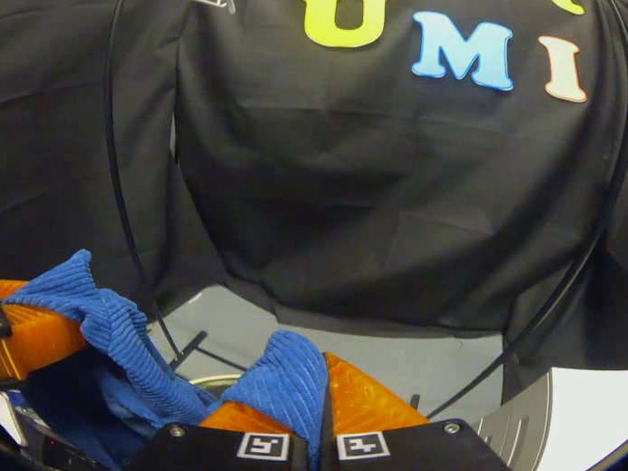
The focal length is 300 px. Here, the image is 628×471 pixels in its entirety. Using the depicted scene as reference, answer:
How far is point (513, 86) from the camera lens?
0.62m

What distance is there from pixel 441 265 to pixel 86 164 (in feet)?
3.76

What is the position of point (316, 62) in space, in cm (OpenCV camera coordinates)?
(0.7, -58.6, 72.9)

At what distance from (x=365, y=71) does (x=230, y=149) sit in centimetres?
50.9

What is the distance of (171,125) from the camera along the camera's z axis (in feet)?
2.96

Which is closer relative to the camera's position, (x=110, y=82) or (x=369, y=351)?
(x=110, y=82)

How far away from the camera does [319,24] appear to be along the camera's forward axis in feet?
2.29

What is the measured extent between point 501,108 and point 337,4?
638 millimetres

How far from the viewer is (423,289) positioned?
93.6 cm

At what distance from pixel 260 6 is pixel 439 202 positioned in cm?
97.4

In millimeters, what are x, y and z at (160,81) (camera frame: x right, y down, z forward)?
(-534, -600, 771)

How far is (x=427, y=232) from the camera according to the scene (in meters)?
0.83

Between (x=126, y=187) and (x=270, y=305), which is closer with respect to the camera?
(x=126, y=187)

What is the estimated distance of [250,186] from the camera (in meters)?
0.90

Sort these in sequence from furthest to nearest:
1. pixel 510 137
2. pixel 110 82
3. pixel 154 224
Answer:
pixel 154 224 > pixel 510 137 > pixel 110 82

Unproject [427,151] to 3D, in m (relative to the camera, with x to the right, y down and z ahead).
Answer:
(0.329, -0.273, 0.762)

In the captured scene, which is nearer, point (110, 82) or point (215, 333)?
point (110, 82)

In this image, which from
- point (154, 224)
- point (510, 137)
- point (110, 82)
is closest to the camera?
point (110, 82)

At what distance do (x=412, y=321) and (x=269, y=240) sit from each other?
0.63 meters

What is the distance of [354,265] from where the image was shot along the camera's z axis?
0.93m

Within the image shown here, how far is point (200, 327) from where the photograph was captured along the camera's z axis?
93.3 centimetres

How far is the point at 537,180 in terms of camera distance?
0.70 meters

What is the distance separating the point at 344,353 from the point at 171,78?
1255mm
